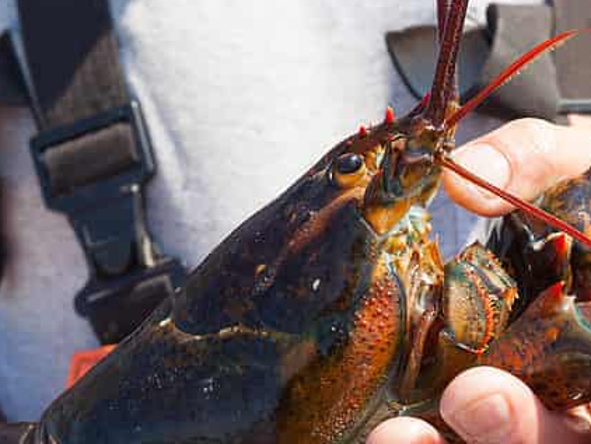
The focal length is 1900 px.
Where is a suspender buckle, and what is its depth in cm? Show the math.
Pixel: (107, 214)
Opposite edges: (87, 119), (133, 329)
Size in the image = √((133 - 87)² + (329 - 119)²) = 215 px
Real size ≈ 7.8 cm
Depth = focal length · real size / size in the image = 1900 · 7.8 / 215 = 68.9 cm
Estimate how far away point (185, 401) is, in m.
0.612
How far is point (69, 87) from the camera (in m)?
0.690
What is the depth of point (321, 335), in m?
0.600
